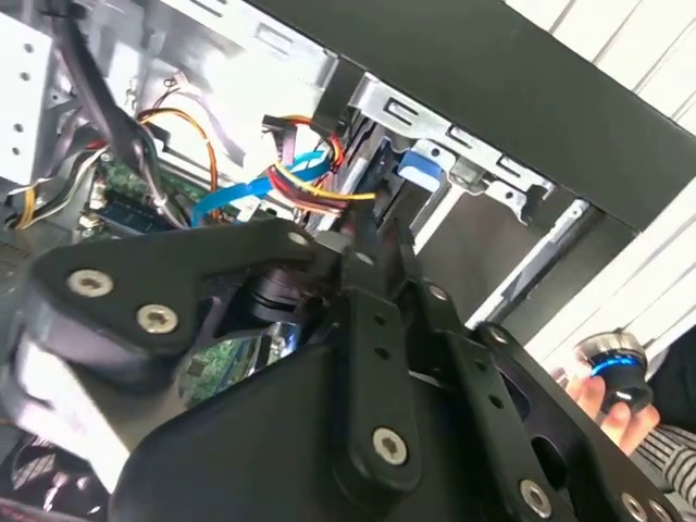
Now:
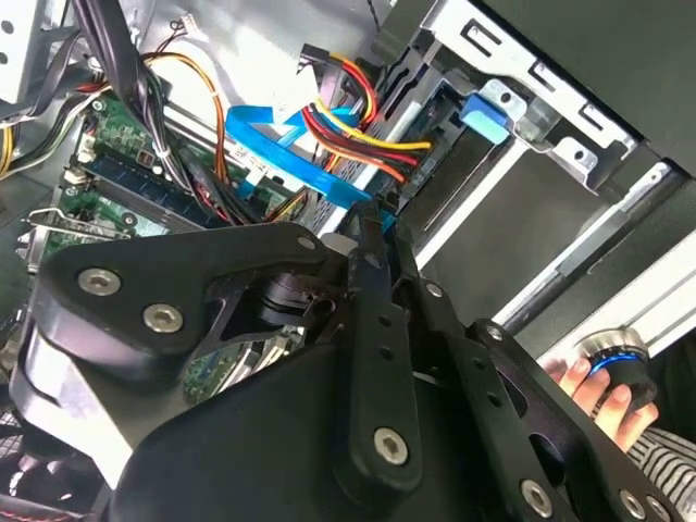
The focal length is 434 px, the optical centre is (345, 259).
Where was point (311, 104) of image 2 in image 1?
[273, 166]
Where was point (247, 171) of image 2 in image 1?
[238, 211]
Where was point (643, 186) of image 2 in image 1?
[567, 220]
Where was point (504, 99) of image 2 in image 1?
[434, 154]
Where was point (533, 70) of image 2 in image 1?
[450, 132]
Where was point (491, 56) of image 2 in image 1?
[411, 124]
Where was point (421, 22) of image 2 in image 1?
[349, 101]
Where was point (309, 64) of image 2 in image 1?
[269, 131]
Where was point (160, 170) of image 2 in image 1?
[162, 212]
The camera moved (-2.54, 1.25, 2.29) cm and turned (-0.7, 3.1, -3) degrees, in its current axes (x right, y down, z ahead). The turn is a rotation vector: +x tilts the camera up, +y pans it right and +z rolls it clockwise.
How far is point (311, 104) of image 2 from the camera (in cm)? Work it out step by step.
Match in image 1: (273, 166)
Lens distortion: small
Corrected for the turn = (273, 166) rotated by (0.7, -3.1, 3) degrees = (254, 155)
Disparity in x = 254 − 311 = -57 px
Pixels from centre = 254 − 345 = -91 px
Depth = (focal length × move right − pixels from centre × move ahead) / disparity = (434 × (-2.54) − (-91) × 2.29) / (-57) = (-1102.36 − (-208.39)) / (-57) = -893.97 / (-57) = 15.7 cm
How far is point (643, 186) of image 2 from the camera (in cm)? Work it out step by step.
Match in image 1: (567, 220)
Lens distortion: small
Corrected for the turn = (567, 220) rotated by (0.7, -3.1, 3) degrees = (540, 227)
Disparity in x = 540 − 643 = -103 px
Pixels from centre = 540 − 345 = 195 px
Depth = (focal length × move right − pixels from centre × move ahead) / disparity = (434 × (-2.54) − 195 × 2.29) / (-103) = (-1102.36 − 446.55) / (-103) = -1548.91 / (-103) = 15.0 cm
